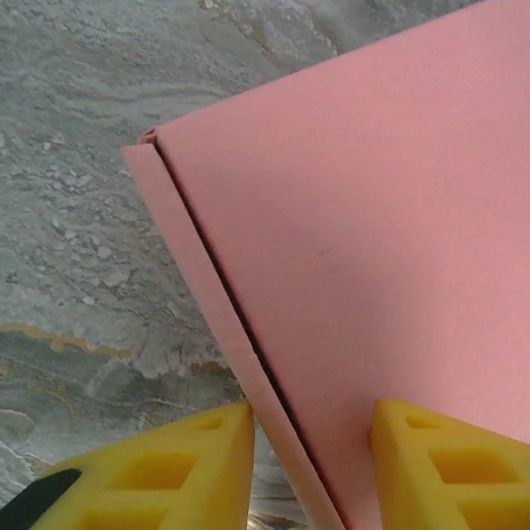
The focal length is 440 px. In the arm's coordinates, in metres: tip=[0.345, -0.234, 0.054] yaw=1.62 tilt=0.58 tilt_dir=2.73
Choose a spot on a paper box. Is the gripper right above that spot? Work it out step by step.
Paper box: at (417, 220)
Going straight down, the gripper lands at: (309, 423)
Error right in the picture: about 0.027 m
Error up in the picture: about 0.046 m
Picture right, in the arm's axes = (cos(yaw), sin(yaw)) = (cos(1.62), sin(1.62)) = (-0.049, 0.999)
Picture up, in the arm's axes = (-sin(yaw), cos(yaw)) = (-0.999, -0.049)
Move = error right * picture right + error up * picture up = 0.027 * (-0.049, 0.999) + 0.046 * (-0.999, -0.049) = (-0.047, 0.025) m
Target = tip + move = (0.345, -0.234) + (-0.047, 0.025) = (0.298, -0.209) m
Distance to move = sqrt((-0.047)^2 + 0.025^2) = 0.053 m
Lined up (within 0.02 m)? 0.053 >= 0.02, so no
